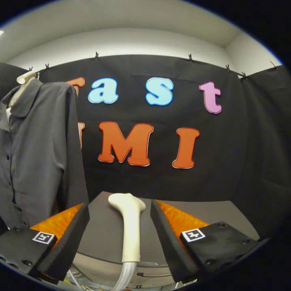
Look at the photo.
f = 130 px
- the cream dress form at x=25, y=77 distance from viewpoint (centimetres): 23.7
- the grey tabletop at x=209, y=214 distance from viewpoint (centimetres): 34.9
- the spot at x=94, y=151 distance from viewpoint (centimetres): 90.7
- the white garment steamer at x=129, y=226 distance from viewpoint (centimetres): 24.0
